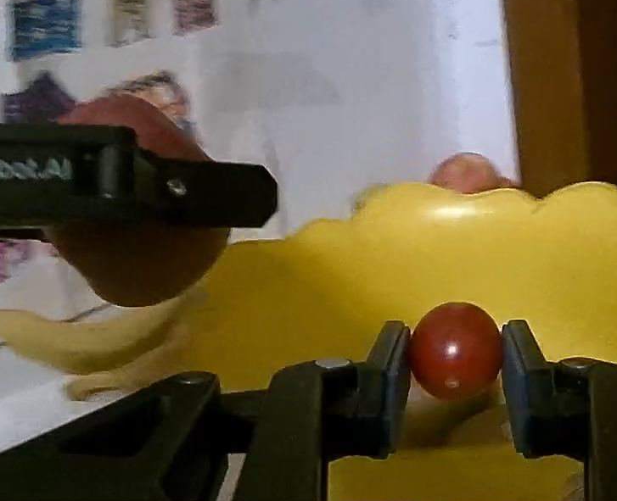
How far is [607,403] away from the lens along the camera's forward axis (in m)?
0.078

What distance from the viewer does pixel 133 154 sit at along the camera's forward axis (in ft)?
0.434

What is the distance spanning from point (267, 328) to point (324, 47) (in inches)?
11.76

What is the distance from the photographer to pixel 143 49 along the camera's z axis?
0.428 meters

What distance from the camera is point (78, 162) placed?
0.412ft

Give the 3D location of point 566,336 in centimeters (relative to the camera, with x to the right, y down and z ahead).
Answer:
(12.9, 4.6, 30.2)

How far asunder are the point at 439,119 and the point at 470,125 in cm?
3.4

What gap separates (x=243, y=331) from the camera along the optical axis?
0.916 feet

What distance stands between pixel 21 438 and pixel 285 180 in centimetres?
28.9

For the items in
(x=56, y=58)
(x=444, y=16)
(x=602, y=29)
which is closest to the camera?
(x=56, y=58)

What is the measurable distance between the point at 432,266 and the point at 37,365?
28.8cm

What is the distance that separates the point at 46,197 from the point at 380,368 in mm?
74

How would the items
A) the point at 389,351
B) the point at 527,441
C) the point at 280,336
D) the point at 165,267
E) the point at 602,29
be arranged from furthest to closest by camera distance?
the point at 602,29 > the point at 280,336 > the point at 165,267 > the point at 389,351 > the point at 527,441

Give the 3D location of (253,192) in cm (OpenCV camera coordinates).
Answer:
(-1.5, -1.5, 17.1)

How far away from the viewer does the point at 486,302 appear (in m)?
0.334

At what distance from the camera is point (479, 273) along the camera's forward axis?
0.333m

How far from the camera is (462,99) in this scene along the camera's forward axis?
0.600m

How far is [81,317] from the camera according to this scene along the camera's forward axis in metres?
0.440

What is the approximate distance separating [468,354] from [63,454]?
0.270 ft

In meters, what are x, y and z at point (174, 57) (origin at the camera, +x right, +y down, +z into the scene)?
(-0.102, -0.136, 0.442)

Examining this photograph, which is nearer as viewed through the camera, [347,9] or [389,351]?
[389,351]

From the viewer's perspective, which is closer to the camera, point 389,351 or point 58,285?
point 389,351

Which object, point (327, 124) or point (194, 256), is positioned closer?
point (194, 256)
